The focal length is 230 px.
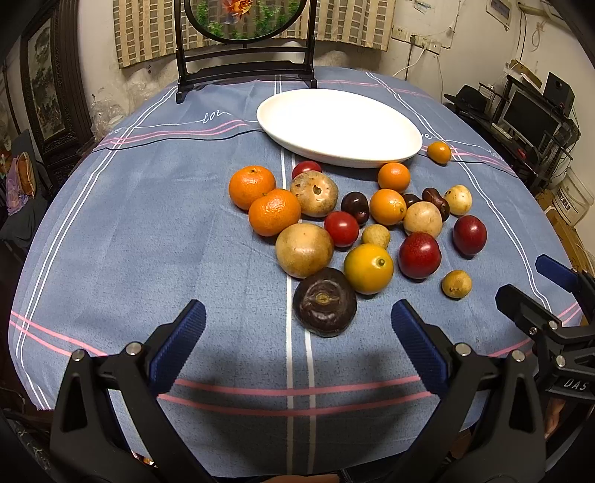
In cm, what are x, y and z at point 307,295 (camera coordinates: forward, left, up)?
(15.0, -0.7, -4.0)

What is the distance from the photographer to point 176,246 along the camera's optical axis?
18.8 centimetres

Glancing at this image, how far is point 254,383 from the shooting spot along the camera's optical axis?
4.80 inches

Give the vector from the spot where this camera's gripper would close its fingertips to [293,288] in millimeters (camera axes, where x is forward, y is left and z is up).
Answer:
(42, 3, -6)

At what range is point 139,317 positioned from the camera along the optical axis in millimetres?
144

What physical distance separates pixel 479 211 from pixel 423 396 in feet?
0.86

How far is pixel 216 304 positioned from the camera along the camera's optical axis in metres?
0.16

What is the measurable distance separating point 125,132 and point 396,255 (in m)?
0.49

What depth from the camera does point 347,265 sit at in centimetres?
16.2

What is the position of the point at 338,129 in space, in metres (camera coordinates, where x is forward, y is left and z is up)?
(0.330, -0.065, 0.168)

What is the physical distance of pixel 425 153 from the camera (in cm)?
32.2

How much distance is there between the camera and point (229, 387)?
11.8 centimetres

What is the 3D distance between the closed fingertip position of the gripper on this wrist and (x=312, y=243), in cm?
4.7

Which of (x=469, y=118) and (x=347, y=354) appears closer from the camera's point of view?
(x=347, y=354)

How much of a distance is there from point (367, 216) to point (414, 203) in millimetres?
56

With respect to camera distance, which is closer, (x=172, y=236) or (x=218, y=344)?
(x=218, y=344)

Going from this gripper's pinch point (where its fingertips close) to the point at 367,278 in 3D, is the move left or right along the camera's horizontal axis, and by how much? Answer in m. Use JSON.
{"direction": "right", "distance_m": 0.049}

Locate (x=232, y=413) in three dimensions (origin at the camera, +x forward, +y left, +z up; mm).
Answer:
(106, 40, -111)

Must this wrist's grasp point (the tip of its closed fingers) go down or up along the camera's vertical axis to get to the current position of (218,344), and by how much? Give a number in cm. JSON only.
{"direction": "down", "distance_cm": 4.1}

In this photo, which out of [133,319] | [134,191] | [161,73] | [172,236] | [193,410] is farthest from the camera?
[161,73]

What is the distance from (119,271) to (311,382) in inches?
7.57

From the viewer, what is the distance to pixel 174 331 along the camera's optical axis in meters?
0.08

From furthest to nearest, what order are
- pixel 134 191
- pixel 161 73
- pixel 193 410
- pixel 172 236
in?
pixel 161 73 → pixel 134 191 → pixel 172 236 → pixel 193 410

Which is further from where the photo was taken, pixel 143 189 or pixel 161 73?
pixel 161 73

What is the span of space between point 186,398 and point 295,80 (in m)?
0.69

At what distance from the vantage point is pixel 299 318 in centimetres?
14.6

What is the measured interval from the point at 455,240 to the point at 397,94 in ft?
1.62
